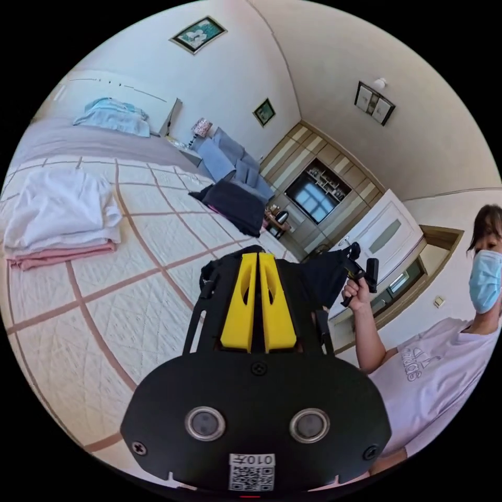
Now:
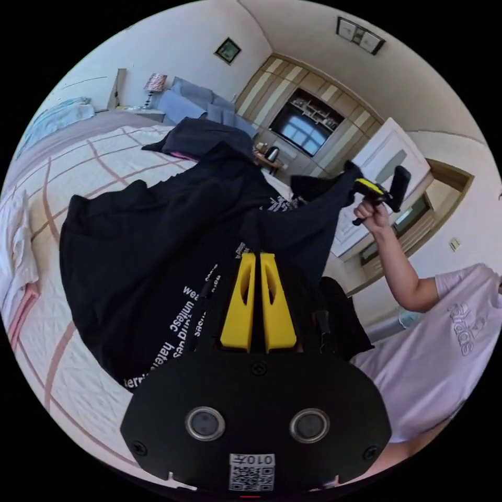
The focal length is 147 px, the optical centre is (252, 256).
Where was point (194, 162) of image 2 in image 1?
[223, 218]
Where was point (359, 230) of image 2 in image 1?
hidden
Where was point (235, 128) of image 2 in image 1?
[254, 197]
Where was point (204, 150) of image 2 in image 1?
[230, 210]
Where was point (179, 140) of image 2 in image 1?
[215, 197]
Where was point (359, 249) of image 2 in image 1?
[349, 313]
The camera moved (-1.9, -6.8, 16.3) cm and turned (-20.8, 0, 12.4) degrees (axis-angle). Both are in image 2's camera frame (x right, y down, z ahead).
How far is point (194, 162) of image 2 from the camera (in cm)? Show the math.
In image 1: (223, 218)
Lens distortion: too large to triangulate
Depth ≈ 38.8 cm
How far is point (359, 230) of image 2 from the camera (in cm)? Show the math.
In image 1: hidden, so can't triangulate
Depth ≈ 177.2 cm
